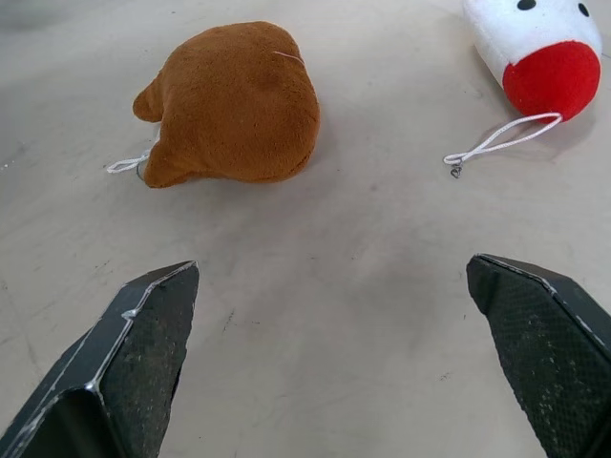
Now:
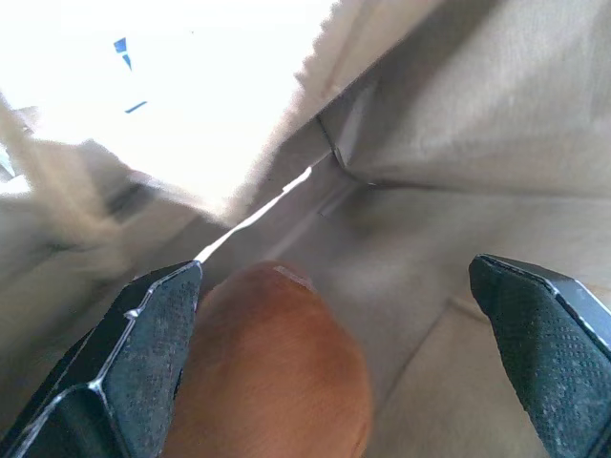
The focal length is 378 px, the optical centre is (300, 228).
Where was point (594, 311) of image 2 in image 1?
on the gripper
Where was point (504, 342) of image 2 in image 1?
on the gripper
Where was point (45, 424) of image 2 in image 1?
on the gripper
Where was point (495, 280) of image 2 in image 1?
on the gripper
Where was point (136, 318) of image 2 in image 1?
on the gripper
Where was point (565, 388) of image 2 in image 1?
on the gripper
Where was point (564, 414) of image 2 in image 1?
on the gripper
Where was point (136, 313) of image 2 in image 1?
on the gripper
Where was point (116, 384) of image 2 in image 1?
on the gripper
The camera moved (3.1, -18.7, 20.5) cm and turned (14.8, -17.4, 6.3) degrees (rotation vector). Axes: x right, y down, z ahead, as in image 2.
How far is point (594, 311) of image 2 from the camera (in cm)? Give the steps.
In image 1: it moves with the camera, so can't triangulate
Depth by eye ≈ 6.9 cm
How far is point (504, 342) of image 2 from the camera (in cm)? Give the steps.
In image 1: it moves with the camera, so can't triangulate
Depth by eye ≈ 9.0 cm
